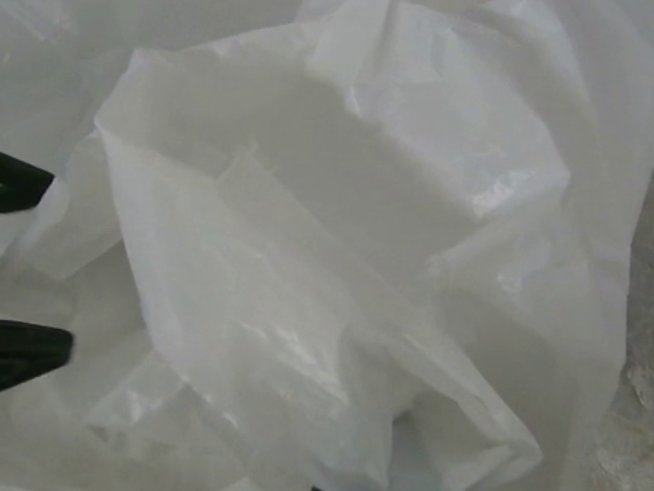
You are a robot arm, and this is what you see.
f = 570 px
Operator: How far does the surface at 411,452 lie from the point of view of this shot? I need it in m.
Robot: About 0.075 m.
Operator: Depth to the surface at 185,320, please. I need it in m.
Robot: About 0.096 m.
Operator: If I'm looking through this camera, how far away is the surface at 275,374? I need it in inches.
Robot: About 3.5 in.
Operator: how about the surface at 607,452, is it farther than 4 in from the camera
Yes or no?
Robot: Yes.
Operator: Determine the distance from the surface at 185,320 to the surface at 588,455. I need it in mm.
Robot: About 157 mm.
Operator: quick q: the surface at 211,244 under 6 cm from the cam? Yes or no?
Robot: No.
